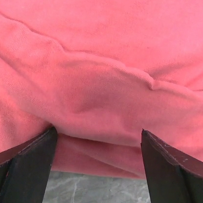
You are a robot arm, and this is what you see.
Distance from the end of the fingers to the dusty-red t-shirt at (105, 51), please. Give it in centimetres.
6.7
